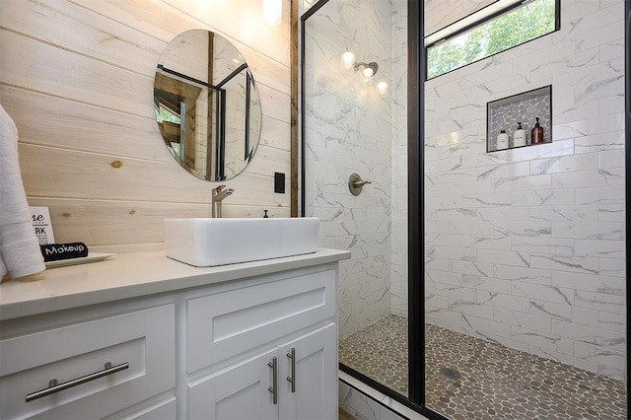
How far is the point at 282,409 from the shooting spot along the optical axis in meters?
0.86

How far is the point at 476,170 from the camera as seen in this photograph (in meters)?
2.06

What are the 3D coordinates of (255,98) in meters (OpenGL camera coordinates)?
(-0.31, 0.59, -1.43)

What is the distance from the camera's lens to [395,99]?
6.14 feet

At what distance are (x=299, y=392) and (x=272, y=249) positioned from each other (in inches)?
19.2

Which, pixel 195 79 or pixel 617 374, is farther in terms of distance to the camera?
pixel 617 374

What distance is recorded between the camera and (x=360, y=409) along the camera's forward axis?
1.34 metres

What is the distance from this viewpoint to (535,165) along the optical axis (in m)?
1.81

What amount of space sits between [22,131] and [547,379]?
2.62 m

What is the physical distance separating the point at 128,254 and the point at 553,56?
8.50 feet

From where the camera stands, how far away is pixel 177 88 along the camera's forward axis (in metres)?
1.15

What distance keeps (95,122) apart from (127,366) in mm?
825

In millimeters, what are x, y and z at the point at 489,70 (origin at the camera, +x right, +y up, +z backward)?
(1279, 1025, -2004)

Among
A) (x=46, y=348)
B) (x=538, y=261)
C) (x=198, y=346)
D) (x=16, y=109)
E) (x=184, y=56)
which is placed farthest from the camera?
(x=538, y=261)

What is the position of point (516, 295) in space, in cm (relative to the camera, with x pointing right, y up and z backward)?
(139, -59, -189)

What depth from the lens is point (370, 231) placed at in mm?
2031

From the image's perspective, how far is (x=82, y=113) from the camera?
93 cm

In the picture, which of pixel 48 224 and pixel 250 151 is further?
pixel 250 151

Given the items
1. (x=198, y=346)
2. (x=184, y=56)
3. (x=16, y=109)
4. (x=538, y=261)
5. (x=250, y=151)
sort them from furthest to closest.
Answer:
(x=538, y=261)
(x=250, y=151)
(x=184, y=56)
(x=16, y=109)
(x=198, y=346)

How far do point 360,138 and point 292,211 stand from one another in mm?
811

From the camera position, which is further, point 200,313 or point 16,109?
point 16,109

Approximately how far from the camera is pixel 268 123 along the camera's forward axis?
58.8 inches

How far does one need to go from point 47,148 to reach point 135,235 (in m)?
0.37
